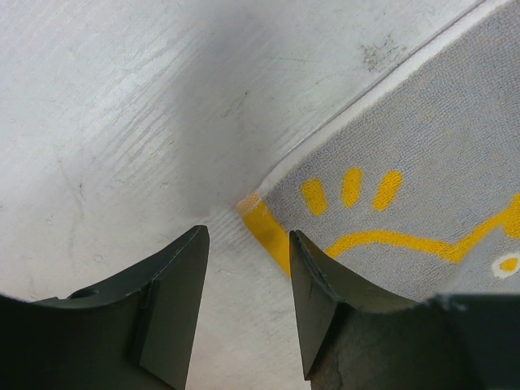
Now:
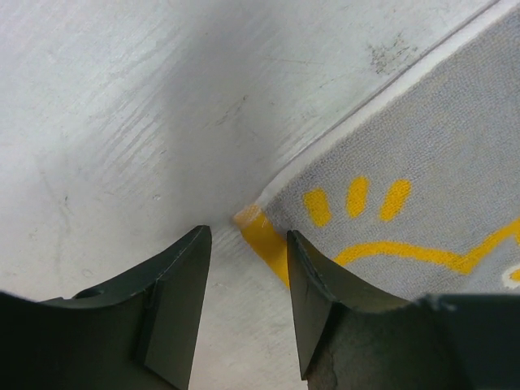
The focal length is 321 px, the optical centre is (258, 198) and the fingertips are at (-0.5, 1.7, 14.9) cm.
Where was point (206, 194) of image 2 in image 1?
[211, 183]
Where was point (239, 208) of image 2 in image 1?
[241, 197]
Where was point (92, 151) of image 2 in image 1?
[105, 141]
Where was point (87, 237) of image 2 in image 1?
[99, 223]
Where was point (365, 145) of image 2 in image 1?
[358, 137]
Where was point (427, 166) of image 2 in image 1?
[417, 158]
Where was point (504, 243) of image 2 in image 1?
[493, 233]
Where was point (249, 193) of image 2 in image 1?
[251, 183]
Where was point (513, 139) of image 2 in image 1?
[498, 133]
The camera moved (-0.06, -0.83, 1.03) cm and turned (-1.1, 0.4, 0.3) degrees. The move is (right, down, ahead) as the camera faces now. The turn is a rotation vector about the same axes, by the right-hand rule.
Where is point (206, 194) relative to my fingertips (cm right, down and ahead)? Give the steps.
Match in image 1: (211, 183)
Lens distortion: small
With the camera's turn undone = (211, 183) rotated by (1.1, -0.4, -0.3) degrees = (209, 177)
Shift in y = 177 − 194 = -17 px
Pixels from centre = 177 − 198 = -21 px
Depth = (focal length × move down − pixels from centre × move ahead) ÷ shift = (321 × (-0.83) − (-21) × 1.03) ÷ (-17) = (-266.43 − (-21.63)) ÷ (-17) = -244.8 ÷ (-17) = 14.4 cm
Right of the camera = (x − centre x) × depth ÷ focal length = (206 − 258) × 14.4 ÷ 321 = -2.3 cm
Down from the camera = (y − centre y) × depth ÷ focal length = (194 − 198) × 14.4 ÷ 321 = -0.2 cm
From the fingertips = (right, down, depth) − fingertips = (-2.3, -0.2, 14.4) − (-0.5, 1.7, 14.9) = (-1.8, -1.9, -0.5) cm
Between the fingers? maybe
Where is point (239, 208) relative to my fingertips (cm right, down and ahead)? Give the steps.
Match in image 1: (241, 197)
Lens distortion: small
With the camera's turn undone = (241, 197) rotated by (1.1, -0.4, -0.3) degrees = (239, 191)
Shift in y = 191 − 208 = -17 px
Pixels from centre = 191 − 198 = -7 px
Depth = (focal length × move down − pixels from centre × move ahead) ÷ shift = (321 × (-0.83) − (-7) × 1.03) ÷ (-17) = (-266.43 − (-7.21)) ÷ (-17) = -259.22 ÷ (-17) = 15.2 cm
Right of the camera = (x − centre x) × depth ÷ focal length = (239 − 258) × 15.2 ÷ 321 = -0.9 cm
Down from the camera = (y − centre y) × depth ÷ focal length = (208 − 198) × 15.2 ÷ 321 = 0.5 cm
From the fingertips = (right, down, depth) − fingertips = (-0.9, 0.5, 15.2) − (-0.5, 1.7, 14.9) = (-0.4, -1.2, 0.3) cm
Between the fingers? maybe
